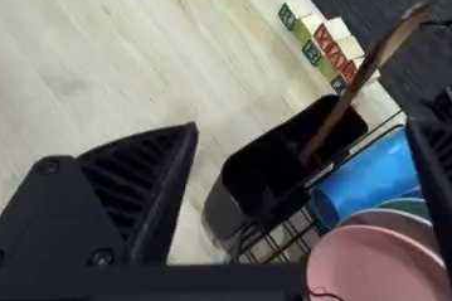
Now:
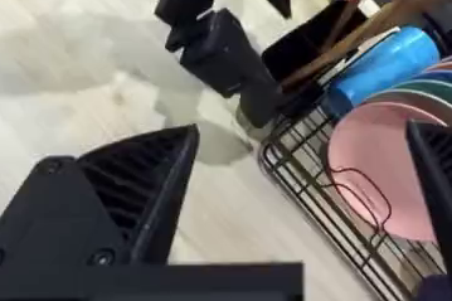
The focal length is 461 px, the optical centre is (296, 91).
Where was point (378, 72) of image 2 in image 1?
[369, 179]
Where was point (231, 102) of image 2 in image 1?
[199, 201]
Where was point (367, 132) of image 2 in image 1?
[353, 253]
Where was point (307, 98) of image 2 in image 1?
[286, 205]
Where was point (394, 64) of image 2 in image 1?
[394, 170]
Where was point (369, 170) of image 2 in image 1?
out of view
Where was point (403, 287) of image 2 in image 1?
out of view
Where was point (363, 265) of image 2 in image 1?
out of view
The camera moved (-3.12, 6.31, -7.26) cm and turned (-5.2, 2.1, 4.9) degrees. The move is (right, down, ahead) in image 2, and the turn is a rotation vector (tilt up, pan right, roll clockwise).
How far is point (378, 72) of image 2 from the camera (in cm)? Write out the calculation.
Same point in image 1: (369, 179)
Lens distortion: small
With the camera's turn undone = (369, 179) rotated by (5.2, -2.1, -4.9) degrees = (356, 130)
Shift in y = 130 - 72 = 58 px
Pixels from centre = 130 - 91 = 39 px
Depth = (focal length × move down - pixels from centre × move ahead) / shift = (461 × 6.31 - 39 × (-7.26)) / 58 = (2908.91 - (-283.14)) / 58 = 3192.05 / 58 = 55.0 cm
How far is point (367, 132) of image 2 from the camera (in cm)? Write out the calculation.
Same point in image 1: (353, 253)
Lens distortion: small
With the camera's turn undone = (353, 253) rotated by (5.2, -2.1, -4.9) degrees = (346, 202)
Shift in y = 202 - 132 = 70 px
Pixels from centre = 202 - 91 = 111 px
Depth = (focal length × move down - pixels from centre × move ahead) / shift = (461 × 6.31 - 111 × (-7.26)) / 70 = (2908.91 - (-805.86)) / 70 = 3714.77 / 70 = 53.1 cm
